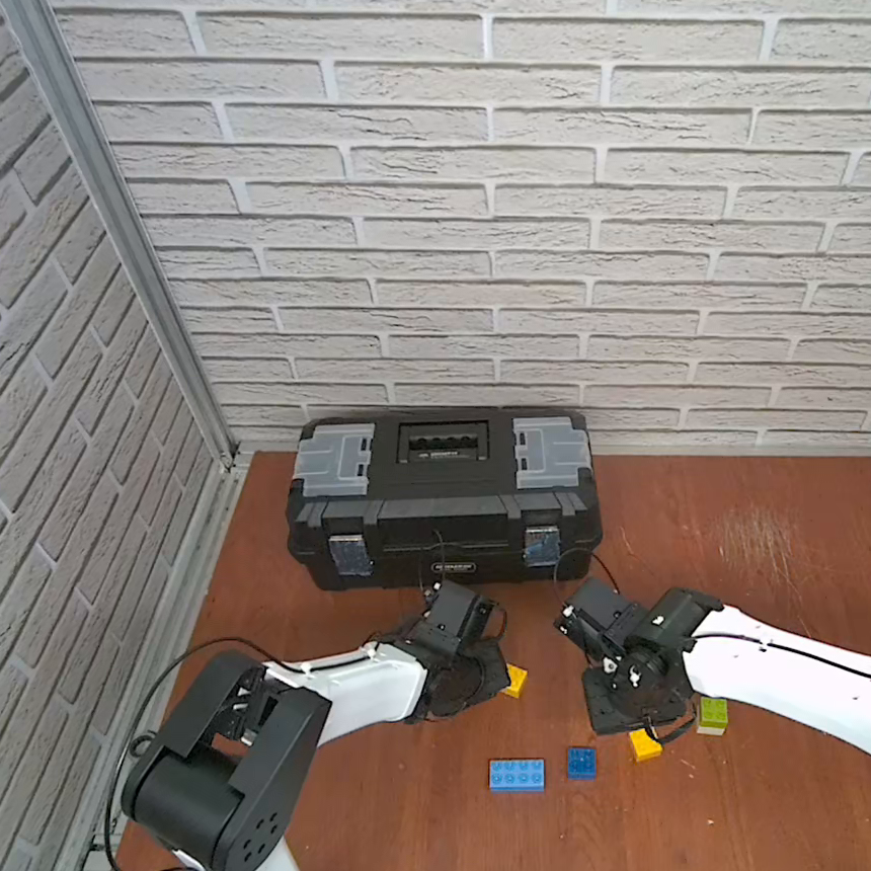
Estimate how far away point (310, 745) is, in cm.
49.2
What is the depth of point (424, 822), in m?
0.85
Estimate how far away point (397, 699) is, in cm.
65.1
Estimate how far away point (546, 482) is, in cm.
95.4
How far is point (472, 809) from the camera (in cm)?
86.7
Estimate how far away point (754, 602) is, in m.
1.05
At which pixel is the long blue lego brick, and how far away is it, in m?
(507, 776), 0.872 m
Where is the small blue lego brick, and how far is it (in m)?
(582, 763), 0.877 m
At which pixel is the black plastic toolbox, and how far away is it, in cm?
(377, 498), 92.4 cm
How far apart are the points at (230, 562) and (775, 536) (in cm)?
82.5
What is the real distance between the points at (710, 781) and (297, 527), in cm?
59.8
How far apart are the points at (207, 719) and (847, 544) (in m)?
0.94
